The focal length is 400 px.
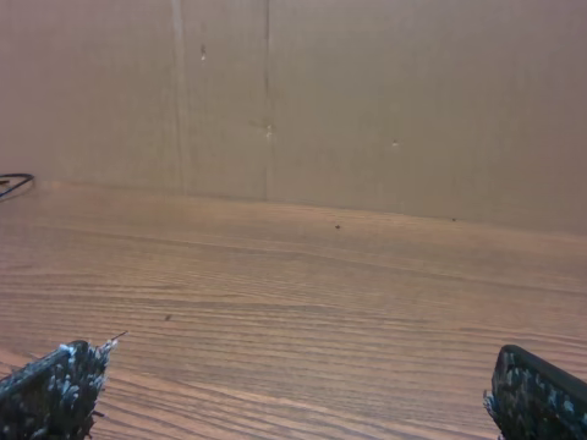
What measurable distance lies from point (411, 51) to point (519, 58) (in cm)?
13.8

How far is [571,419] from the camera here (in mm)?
67

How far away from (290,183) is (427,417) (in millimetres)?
418

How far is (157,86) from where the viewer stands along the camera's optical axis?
0.626 m

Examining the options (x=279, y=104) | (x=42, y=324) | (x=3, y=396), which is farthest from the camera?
(x=279, y=104)

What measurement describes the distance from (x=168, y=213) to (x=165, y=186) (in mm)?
96

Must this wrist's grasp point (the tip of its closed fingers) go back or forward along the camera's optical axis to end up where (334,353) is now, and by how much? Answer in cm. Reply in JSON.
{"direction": "forward", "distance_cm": 25.9}

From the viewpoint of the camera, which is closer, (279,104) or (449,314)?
(449,314)

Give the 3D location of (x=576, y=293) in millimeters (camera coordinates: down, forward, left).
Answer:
(84, 441, -323)

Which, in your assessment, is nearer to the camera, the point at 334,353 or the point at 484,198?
the point at 334,353

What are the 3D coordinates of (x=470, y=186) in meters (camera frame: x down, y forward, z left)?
(-0.050, 0.585, -0.264)

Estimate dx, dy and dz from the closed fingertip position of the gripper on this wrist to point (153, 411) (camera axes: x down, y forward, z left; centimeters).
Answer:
(10.9, 20.2, 10.6)

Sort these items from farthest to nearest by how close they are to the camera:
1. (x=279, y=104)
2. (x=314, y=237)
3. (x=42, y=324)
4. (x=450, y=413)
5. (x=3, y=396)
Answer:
(x=279, y=104), (x=314, y=237), (x=42, y=324), (x=450, y=413), (x=3, y=396)

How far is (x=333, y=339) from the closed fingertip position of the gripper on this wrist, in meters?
0.288

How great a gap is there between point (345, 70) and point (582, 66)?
1.001 feet

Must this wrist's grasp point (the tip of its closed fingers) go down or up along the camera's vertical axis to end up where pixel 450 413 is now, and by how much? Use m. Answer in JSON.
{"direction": "down", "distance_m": 0.114}

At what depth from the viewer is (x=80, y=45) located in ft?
2.053

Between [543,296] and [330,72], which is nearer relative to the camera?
[543,296]

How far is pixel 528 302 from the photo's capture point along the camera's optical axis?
0.425 m

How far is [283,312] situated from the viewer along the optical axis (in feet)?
1.326

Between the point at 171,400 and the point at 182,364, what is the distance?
0.120ft

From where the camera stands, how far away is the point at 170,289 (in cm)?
43.8

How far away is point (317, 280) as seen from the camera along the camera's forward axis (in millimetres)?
458

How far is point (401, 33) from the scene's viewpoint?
1.725 ft

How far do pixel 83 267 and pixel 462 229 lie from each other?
1.692 ft

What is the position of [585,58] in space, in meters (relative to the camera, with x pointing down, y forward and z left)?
(-0.207, 0.491, -0.372)

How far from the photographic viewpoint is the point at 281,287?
17.49 inches
